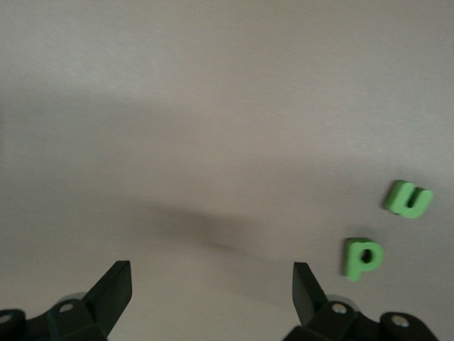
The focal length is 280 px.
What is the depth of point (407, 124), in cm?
19.4
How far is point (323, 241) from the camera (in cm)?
21.2
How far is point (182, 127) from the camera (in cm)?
20.0
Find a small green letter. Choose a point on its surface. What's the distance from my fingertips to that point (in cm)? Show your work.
Where the fingertips would meet: at (212, 277), depth ≈ 16.4 cm
Small green letter: at (364, 253), depth ≈ 21.1 cm
Forward = object depth - fingertip depth = 21.1 - 16.4 = 4.7 cm
Right of the fingertips ≈ 11.5 cm
Down from the fingertips ≈ 0.0 cm
Total distance = √(forward² + right² + down²) = √(4.7² + 11.5² + 0.0²) = 12.4 cm
